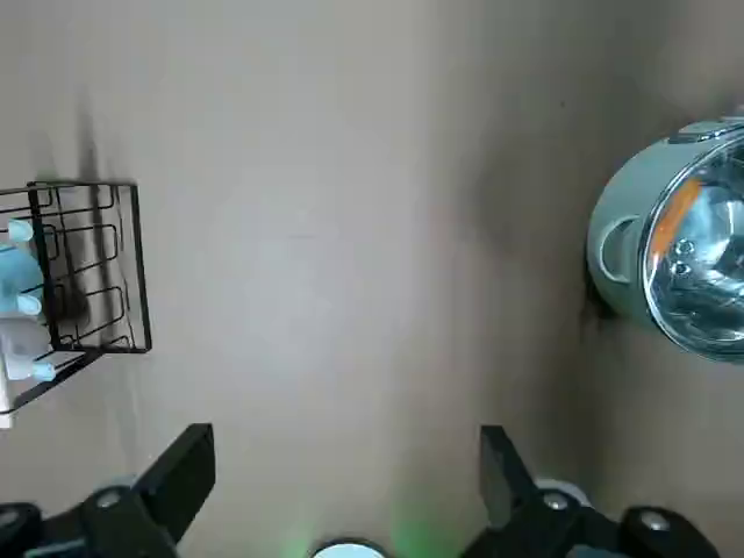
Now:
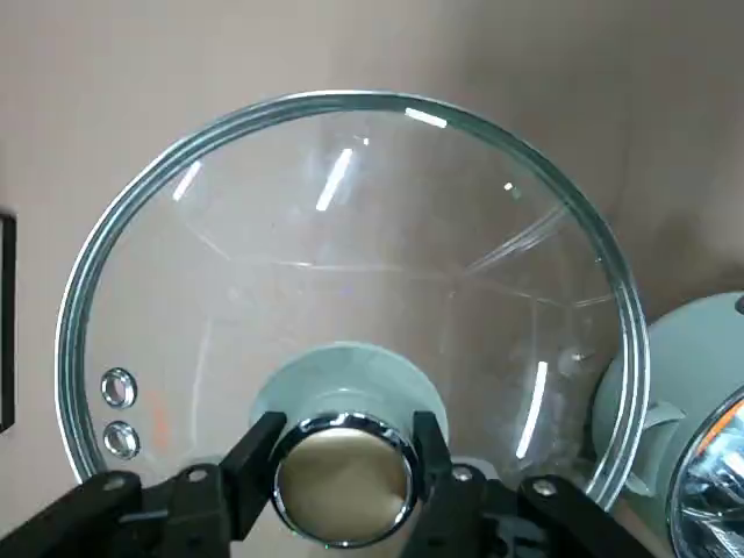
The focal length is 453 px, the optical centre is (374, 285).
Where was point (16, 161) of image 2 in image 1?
[134, 143]
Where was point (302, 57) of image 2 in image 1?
[325, 28]
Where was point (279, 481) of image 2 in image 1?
moved
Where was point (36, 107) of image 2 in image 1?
[144, 101]
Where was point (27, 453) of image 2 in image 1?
[164, 369]
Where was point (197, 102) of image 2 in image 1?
[255, 75]
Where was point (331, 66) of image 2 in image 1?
[346, 31]
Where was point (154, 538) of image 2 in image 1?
on the gripper
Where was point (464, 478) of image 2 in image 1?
on the gripper
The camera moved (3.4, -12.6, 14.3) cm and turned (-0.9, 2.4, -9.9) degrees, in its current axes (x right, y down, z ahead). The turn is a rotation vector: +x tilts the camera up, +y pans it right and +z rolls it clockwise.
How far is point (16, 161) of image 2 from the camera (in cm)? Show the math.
Match in image 1: (134, 143)
Lens distortion: small
Without the rotation = (134, 143) rotated by (0.9, -2.4, 9.9) degrees = (137, 90)
Disparity in x = 137 - 16 = 121 px
Pixels from centre = 137 - 374 = -237 px
Depth = (focal length * move right - pixels from centre * move ahead) / disparity = (453 * 3.4 - (-237) * 14.3) / 121 = (1540.2 - (-3389.1)) / 121 = 4929.3 / 121 = 40.7 cm
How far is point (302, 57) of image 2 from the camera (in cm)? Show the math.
Match in image 1: (325, 28)
Lens distortion: small
Without the rotation = (325, 28) rotated by (0.9, -2.4, 9.9) degrees = (351, 11)
Disparity in x = 351 - 302 = 49 px
Pixels from centre = 351 - 374 = -23 px
Depth = (focal length * move right - pixels from centre * move ahead) / disparity = (453 * 3.4 - (-23) * 14.3) / 49 = (1540.2 - (-328.9)) / 49 = 1869.1 / 49 = 38.1 cm
